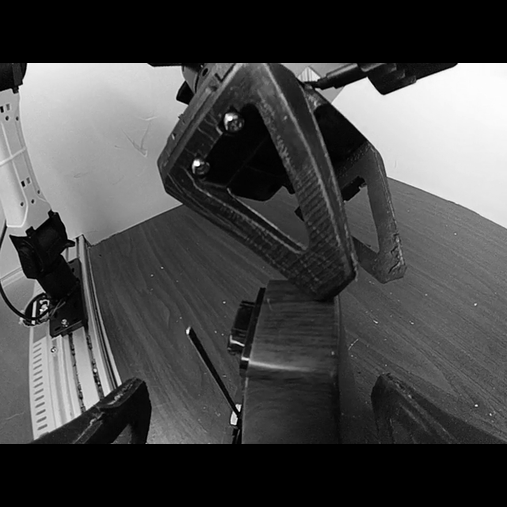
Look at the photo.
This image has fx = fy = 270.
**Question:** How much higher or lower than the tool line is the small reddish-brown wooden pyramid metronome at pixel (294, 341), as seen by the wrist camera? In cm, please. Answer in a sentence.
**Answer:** The TCP, moving up or down in the tool frame to center on the small reddish-brown wooden pyramid metronome at pixel (294, 341), needs to go 3.6 cm up.

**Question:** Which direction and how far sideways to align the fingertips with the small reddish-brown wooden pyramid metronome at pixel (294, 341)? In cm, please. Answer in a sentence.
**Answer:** I need to move sideways to line up with the small reddish-brown wooden pyramid metronome at pixel (294, 341), and the move is 0.9 cm to the right.

